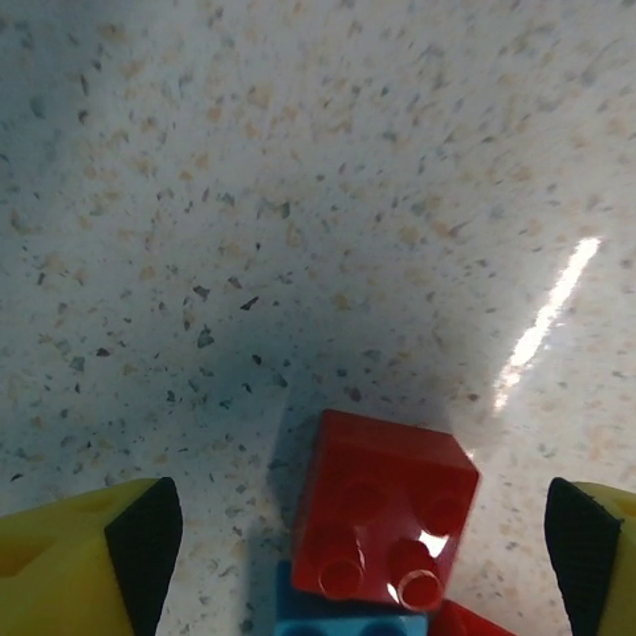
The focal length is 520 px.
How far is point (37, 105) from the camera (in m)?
0.098
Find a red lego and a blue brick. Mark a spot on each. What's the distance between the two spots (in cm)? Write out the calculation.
Red lego: pixel (390, 486), depth ~ 9.9 cm
Blue brick: pixel (305, 615), depth ~ 10.4 cm
Offset in the image plane ~ 3.2 cm
Depth offset = 10.4 - 9.9 = 0.5 cm
Straight-line distance = sqrt(offset in the image plane**2 + depth offset**2) = sqrt(3.2**2 + 0.5**2) = 3.2 cm
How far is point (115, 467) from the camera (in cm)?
11.2
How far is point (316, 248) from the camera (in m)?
0.108
